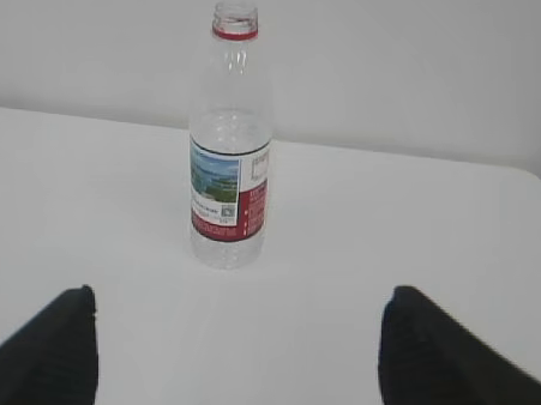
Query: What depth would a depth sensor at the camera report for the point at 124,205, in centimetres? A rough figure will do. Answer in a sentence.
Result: The point at 124,205 sits about 56 cm away.
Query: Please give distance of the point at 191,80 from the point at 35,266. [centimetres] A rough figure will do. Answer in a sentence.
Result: That's roughly 27 cm.
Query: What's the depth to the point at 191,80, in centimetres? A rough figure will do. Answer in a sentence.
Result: It's roughly 65 cm from the lens.
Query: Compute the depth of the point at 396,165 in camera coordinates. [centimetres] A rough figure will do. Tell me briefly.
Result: 64 cm, roughly.
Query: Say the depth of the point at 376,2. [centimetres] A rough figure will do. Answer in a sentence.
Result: The depth is 57 cm.
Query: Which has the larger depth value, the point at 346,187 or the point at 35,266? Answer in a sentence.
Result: The point at 346,187 is farther.
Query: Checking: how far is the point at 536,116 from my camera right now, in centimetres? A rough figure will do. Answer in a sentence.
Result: The point at 536,116 sits about 64 cm away.
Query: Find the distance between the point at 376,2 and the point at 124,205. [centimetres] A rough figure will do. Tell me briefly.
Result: Around 31 cm.
